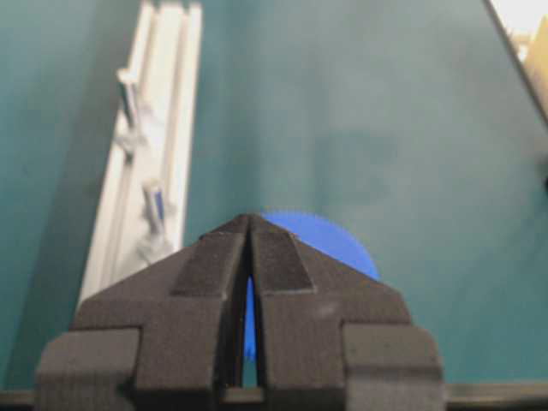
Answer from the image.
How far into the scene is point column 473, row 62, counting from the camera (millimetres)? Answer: 605 mm
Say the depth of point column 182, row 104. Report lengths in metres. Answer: 0.496 m
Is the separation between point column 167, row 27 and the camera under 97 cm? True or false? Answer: True
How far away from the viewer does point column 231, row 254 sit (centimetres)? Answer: 12.4 cm
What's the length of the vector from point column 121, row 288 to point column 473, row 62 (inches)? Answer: 23.3 in
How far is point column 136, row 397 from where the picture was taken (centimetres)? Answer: 8.4 cm
